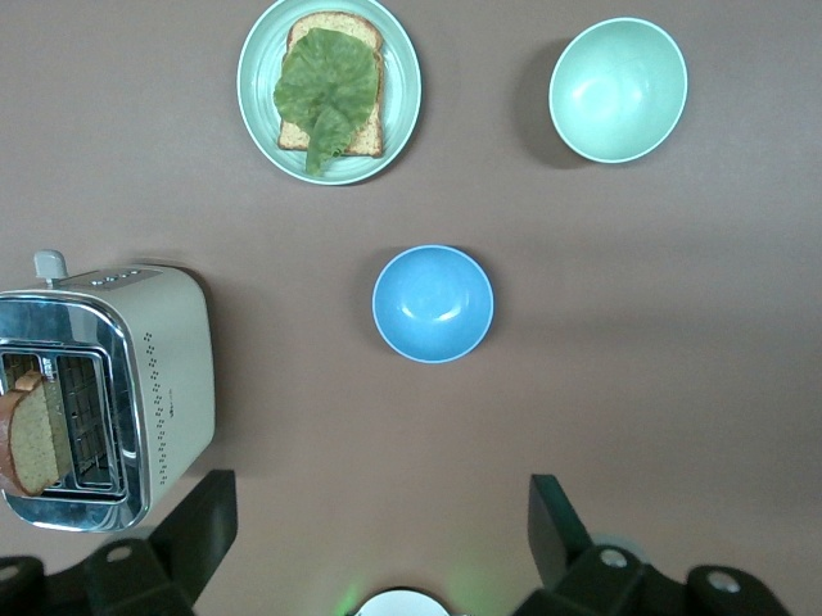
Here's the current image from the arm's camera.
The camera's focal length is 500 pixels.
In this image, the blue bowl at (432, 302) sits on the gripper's right.
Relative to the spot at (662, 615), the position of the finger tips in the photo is higher.
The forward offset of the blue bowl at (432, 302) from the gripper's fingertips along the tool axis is 0.44 meters.
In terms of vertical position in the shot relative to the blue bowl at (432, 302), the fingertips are further down.
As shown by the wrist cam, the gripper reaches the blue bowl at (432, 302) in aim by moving up.
